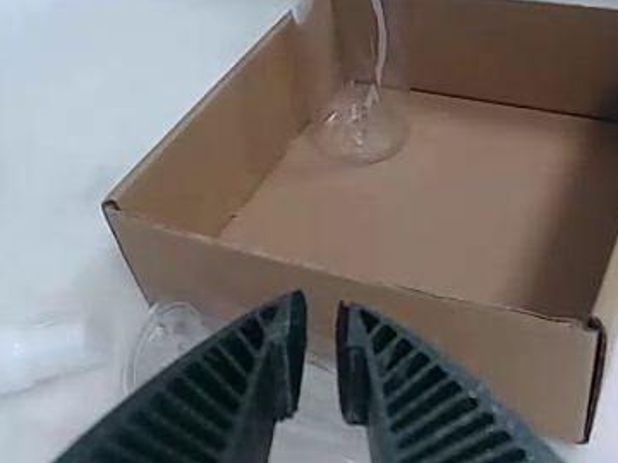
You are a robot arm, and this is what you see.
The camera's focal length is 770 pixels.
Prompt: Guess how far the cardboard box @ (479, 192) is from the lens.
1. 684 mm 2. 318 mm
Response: 2

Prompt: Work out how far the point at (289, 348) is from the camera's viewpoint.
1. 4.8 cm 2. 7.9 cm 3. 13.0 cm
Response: 3

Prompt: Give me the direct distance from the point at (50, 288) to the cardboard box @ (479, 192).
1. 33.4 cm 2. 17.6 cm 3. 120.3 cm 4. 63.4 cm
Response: 2

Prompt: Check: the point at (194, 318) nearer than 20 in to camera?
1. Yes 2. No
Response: 1

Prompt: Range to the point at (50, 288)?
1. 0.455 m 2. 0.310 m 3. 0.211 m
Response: 2

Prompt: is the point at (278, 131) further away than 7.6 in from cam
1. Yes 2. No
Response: 1

